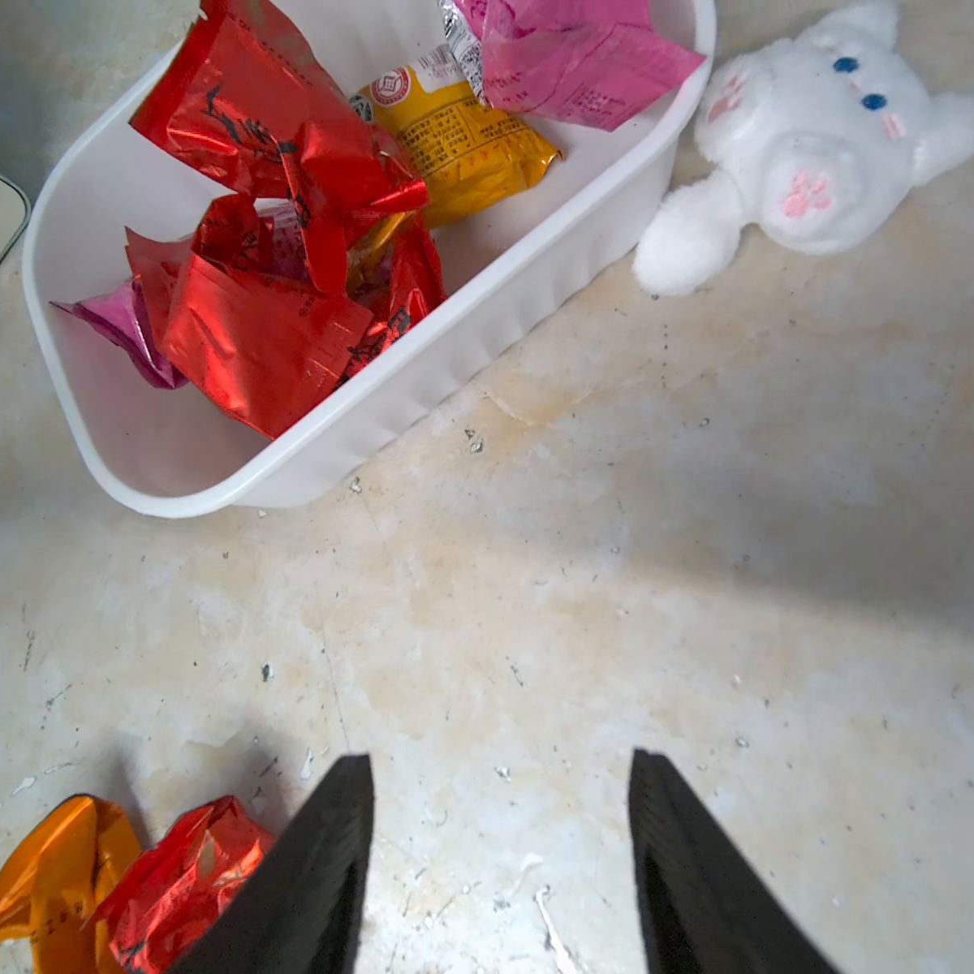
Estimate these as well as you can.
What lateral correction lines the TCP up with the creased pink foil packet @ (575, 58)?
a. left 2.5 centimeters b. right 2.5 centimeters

b.

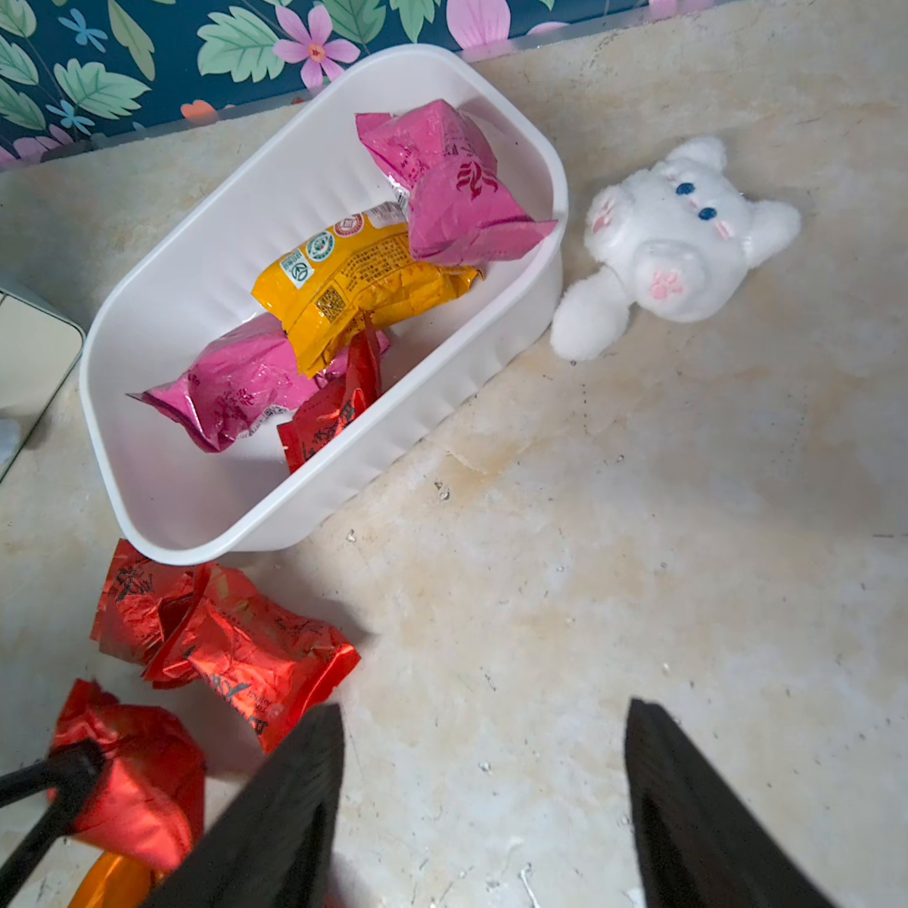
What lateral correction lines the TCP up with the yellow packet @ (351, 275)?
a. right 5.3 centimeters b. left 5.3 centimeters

b.

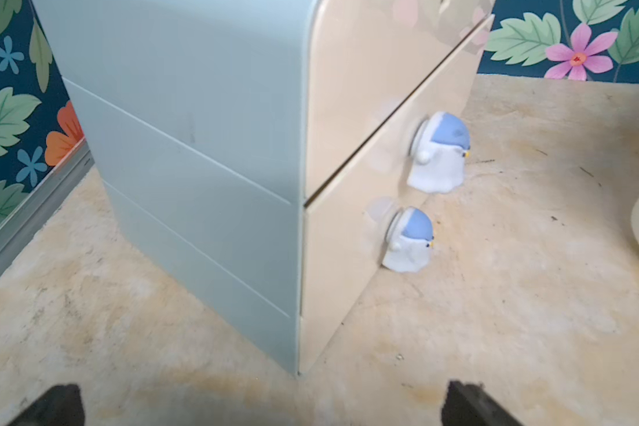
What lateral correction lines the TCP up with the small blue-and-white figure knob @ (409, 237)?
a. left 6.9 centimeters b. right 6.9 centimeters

b.

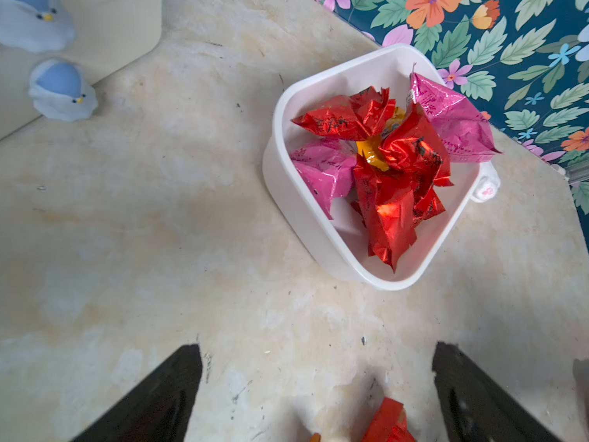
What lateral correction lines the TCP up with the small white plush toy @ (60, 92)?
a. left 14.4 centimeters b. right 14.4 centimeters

a.

